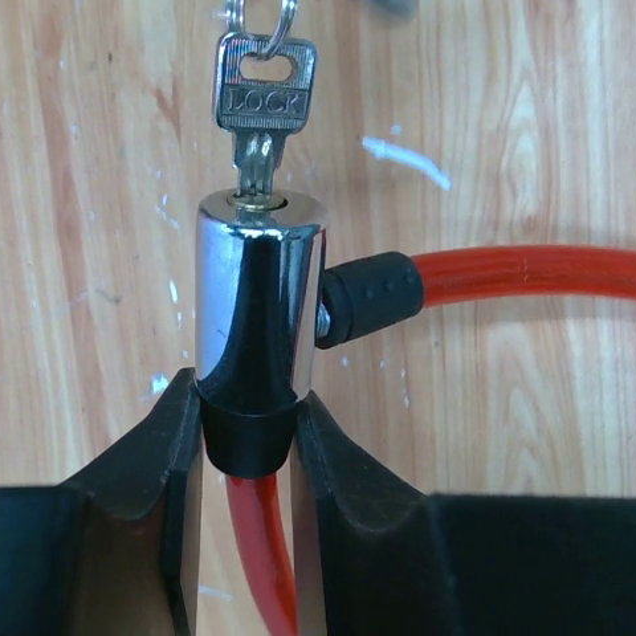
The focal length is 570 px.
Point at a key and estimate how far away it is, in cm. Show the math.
Pixel: (261, 109)
Edge pixels: (214, 111), (305, 122)
Apparent size = sqrt((305 - 214)^2 + (122 - 111)^2) = 92 px
True size: about 1.5 cm
Distance from the camera = focal length * true size / apparent size = 570 * 1.5 / 92 = 9.3 cm
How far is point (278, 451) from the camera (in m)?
0.120
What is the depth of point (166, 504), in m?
0.077
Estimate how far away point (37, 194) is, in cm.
26.9
